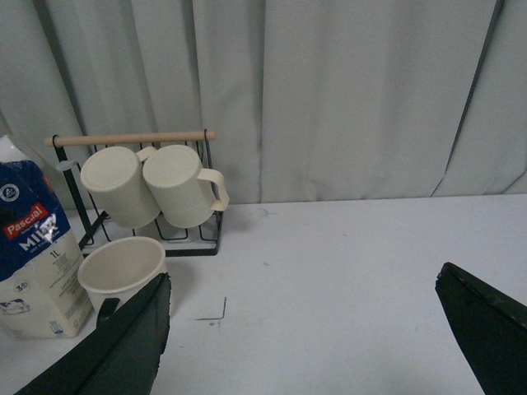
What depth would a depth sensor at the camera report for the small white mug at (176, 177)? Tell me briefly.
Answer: Looks like 40.9 centimetres.
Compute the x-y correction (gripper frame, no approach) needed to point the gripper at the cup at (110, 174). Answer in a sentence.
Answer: The gripper should go 20.2 centimetres to the left and 10.7 centimetres down.
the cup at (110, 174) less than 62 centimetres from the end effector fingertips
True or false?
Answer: True
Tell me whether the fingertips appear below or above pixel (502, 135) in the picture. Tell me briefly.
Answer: The fingertips appear below pixel (502, 135) in the picture.
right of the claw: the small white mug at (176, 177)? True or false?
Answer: False
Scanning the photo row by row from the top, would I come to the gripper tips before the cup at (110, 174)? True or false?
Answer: False.
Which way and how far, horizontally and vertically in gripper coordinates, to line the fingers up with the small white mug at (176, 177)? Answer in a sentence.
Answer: It's 11.8 centimetres to the left and 10.9 centimetres down in the gripper's frame.
